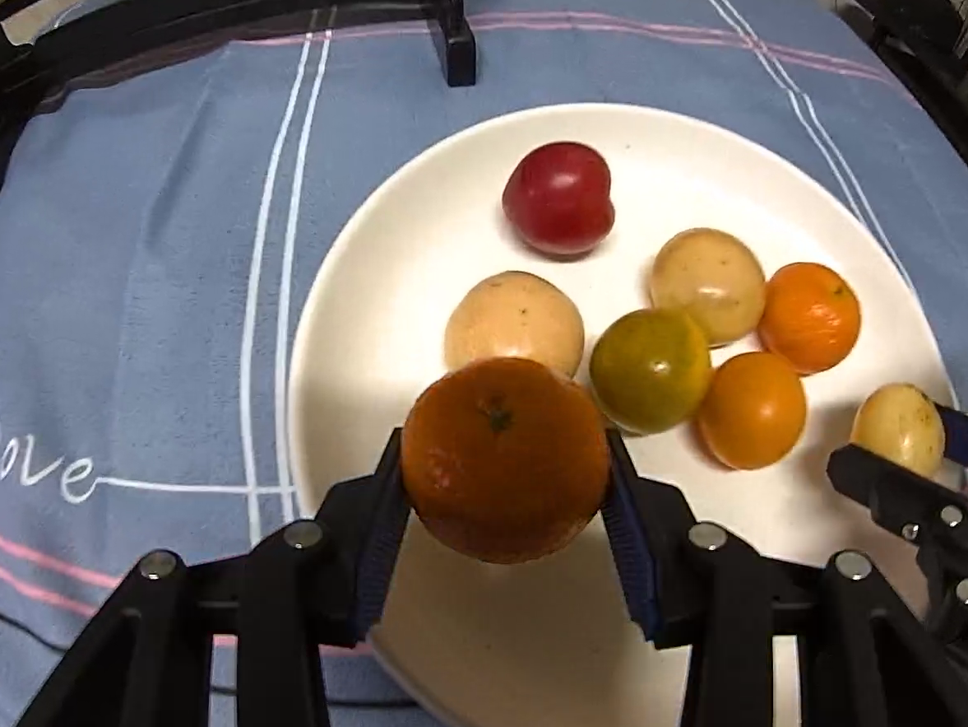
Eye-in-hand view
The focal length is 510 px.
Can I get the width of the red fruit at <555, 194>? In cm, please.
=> Approx. 3.9 cm.
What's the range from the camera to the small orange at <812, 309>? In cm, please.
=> Approx. 16.0 cm.
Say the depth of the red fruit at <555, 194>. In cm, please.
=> Approx. 17.1 cm.
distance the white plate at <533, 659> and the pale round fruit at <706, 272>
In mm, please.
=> Approx. 137 mm.
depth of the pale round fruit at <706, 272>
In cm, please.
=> Approx. 16.6 cm.
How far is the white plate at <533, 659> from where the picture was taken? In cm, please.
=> Approx. 11.9 cm.
